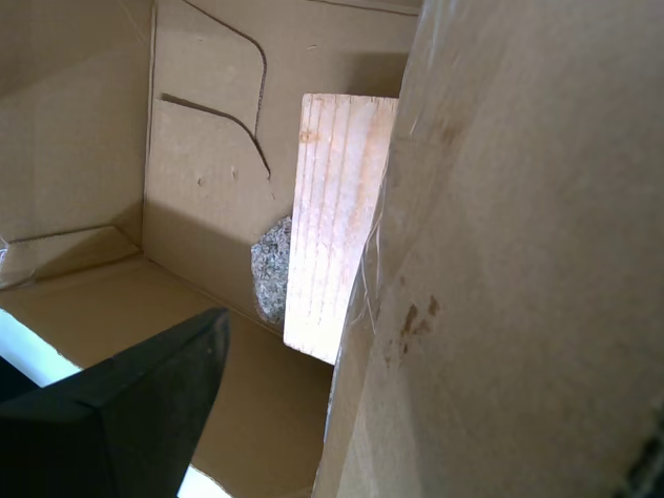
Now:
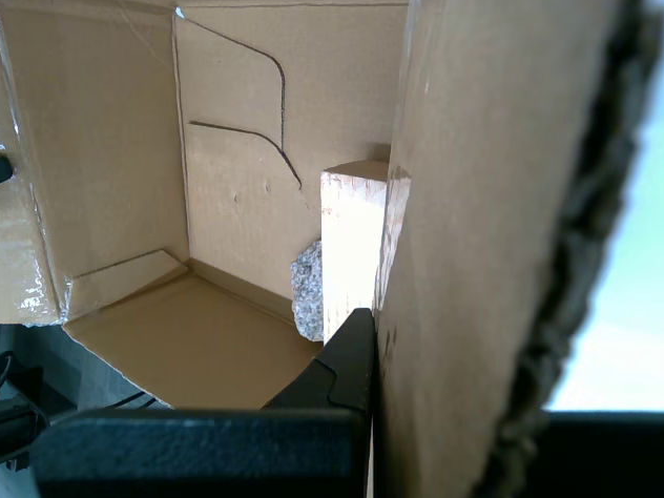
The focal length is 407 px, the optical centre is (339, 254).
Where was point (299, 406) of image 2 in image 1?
on the gripper
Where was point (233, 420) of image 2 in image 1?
on the gripper
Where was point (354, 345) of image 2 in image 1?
on the gripper
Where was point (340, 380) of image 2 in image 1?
on the gripper
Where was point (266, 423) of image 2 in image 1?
on the gripper
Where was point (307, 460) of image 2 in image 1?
on the gripper
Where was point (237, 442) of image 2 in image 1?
on the gripper
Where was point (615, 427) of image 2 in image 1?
on the gripper
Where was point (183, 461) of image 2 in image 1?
on the gripper
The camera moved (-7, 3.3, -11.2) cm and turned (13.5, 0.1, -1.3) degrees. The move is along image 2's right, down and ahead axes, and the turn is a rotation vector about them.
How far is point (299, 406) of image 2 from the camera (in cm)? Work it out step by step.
Same point in image 1: it moves with the camera, so can't triangulate
Depth by eye ≈ 5.8 cm
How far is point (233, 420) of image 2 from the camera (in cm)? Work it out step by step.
Same point in image 1: it moves with the camera, so can't triangulate
Depth by eye ≈ 3.3 cm
